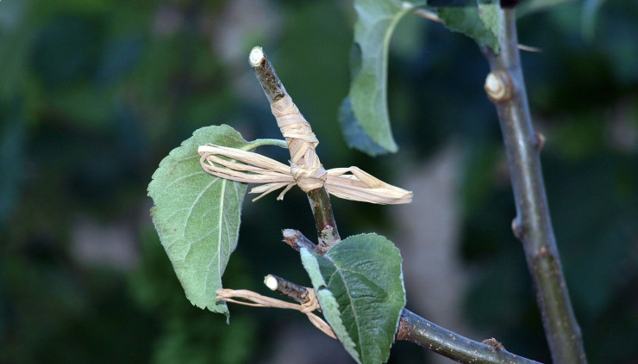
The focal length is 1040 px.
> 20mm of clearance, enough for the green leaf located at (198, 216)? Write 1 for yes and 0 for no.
0
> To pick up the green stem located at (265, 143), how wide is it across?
I'd estimate 2mm.
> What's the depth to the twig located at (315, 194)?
Somewhere near 389mm.
